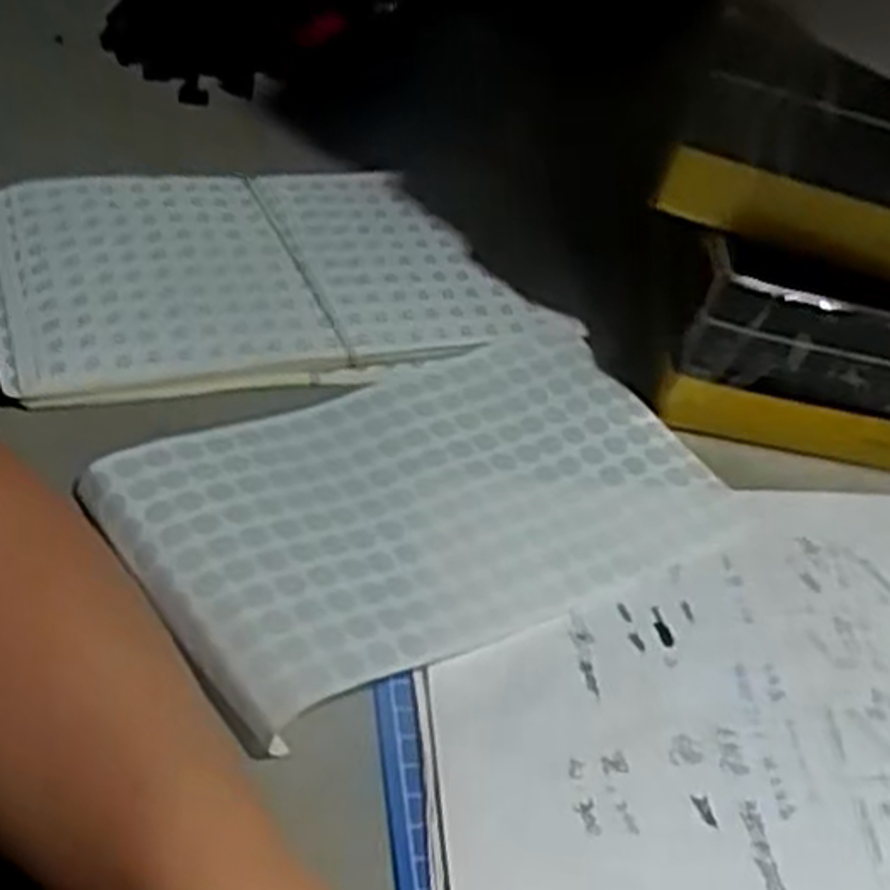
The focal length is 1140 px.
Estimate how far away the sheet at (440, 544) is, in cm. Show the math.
Endpoints: (163, 622), (623, 387)
Real size ≈ 18.6 cm
Size in the image = √((623 - 163)² + (622 - 387)²) = 517 px
Depth = focal length × real size / size in the image = 1140 × 18.6 / 517 = 41.0 cm
